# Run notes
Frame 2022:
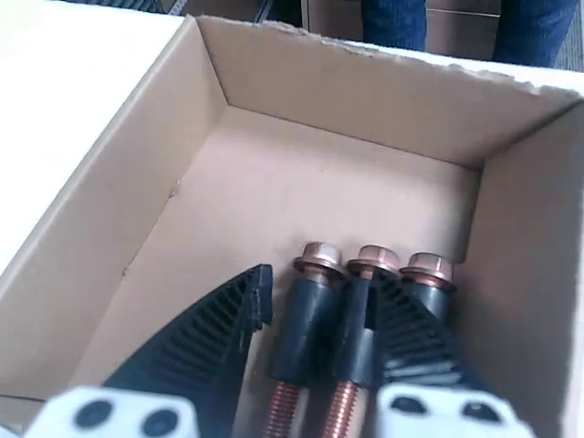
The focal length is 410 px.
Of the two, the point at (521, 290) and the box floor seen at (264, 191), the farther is the box floor seen at (264, 191).
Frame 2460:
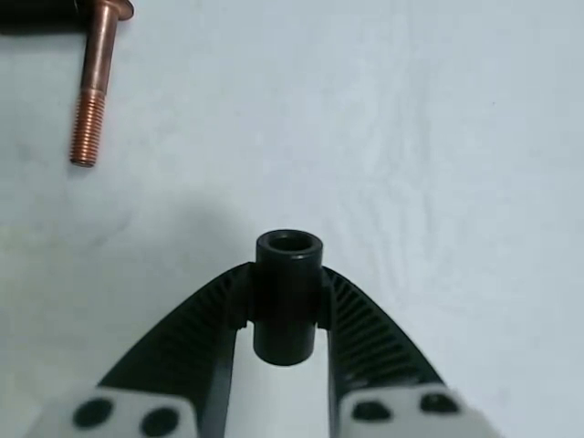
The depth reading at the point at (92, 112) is 16.1 cm.
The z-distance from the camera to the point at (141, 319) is 15.7 cm.
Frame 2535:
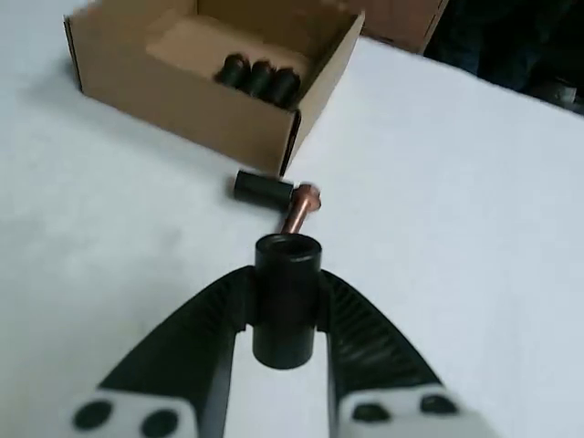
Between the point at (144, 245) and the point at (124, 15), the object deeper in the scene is the point at (124, 15).
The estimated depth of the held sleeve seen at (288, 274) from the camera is 12.2 cm.
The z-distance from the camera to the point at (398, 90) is 36.3 cm.
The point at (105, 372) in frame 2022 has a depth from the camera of 16.8 cm.
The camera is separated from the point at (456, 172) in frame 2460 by 17.7 cm.
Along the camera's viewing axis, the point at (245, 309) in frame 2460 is 12.3 cm out.
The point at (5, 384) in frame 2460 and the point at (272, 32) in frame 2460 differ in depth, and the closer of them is the point at (5, 384) in frame 2460.
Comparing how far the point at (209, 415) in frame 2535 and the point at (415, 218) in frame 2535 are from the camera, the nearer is the point at (209, 415) in frame 2535.
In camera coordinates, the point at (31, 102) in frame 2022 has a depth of 23.0 cm.
